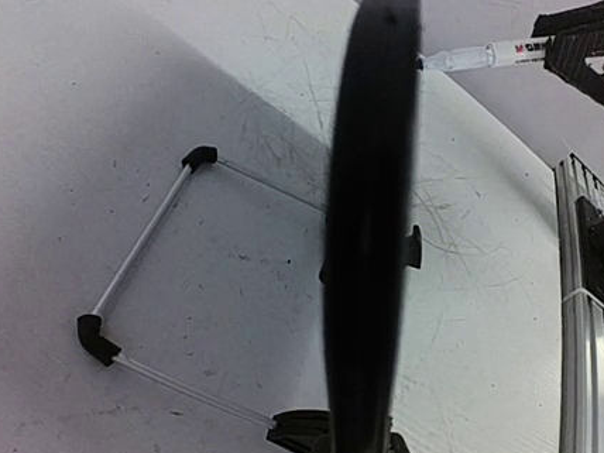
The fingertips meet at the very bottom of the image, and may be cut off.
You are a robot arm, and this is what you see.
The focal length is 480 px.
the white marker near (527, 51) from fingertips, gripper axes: 6.7 centimetres right; 6.6 centimetres up; 13.1 centimetres forward
